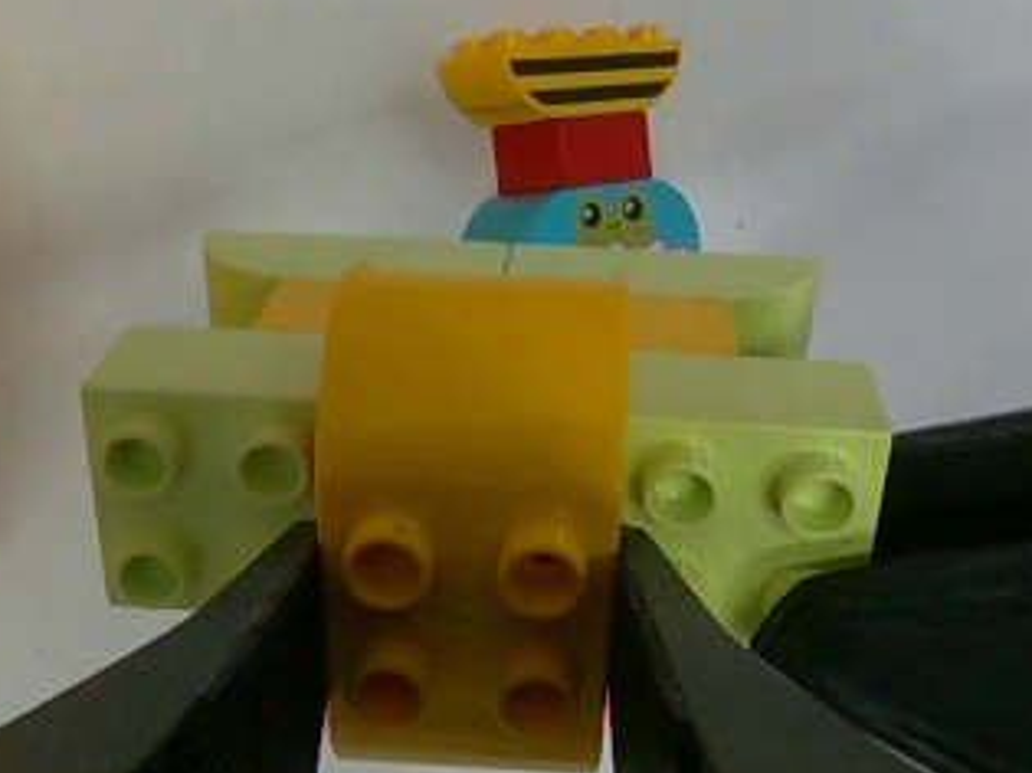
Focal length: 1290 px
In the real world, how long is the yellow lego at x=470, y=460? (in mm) 55 mm
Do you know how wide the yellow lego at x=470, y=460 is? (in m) 0.031 m
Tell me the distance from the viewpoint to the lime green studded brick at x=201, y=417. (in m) 0.145 m
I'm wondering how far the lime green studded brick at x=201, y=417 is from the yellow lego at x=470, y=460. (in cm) 3.4 cm
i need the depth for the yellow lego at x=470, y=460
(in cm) 13.2 cm
